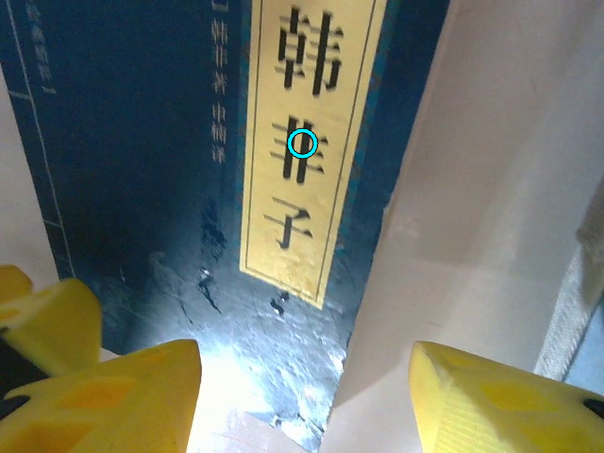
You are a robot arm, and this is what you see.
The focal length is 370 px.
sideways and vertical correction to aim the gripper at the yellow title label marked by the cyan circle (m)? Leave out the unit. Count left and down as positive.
(0.001, -0.049)
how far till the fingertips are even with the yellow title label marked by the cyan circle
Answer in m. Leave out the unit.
0.022
